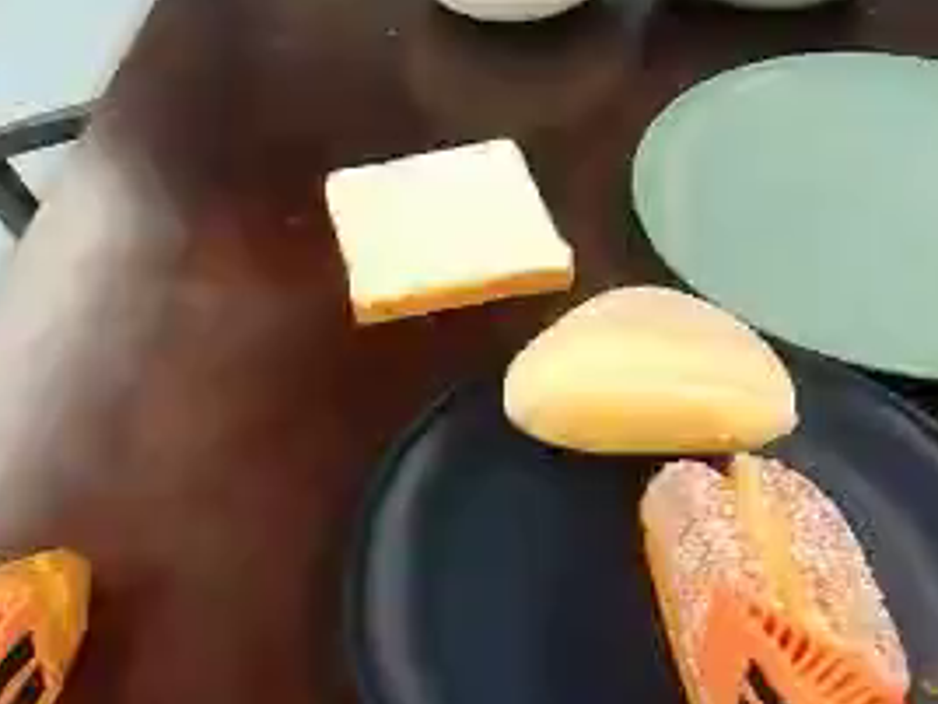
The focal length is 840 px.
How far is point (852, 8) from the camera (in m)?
0.562
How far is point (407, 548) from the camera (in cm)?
33.5
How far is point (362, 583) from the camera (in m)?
0.325
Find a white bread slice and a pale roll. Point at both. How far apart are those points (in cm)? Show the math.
White bread slice: at (449, 225), depth ≈ 44.1 cm
Pale roll: at (645, 373), depth ≈ 32.3 cm
Difference across the image ≈ 10.9 cm
Depth difference = 44.1 - 32.3 = 11.8 cm
Distance = sqrt(difference across the image^2 + depth difference^2) = sqrt(10.9^2 + 11.8^2) = 16.1 cm
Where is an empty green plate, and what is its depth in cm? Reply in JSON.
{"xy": [908, 211], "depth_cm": 42.4}
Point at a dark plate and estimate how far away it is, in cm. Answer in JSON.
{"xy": [505, 684], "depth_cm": 30.2}
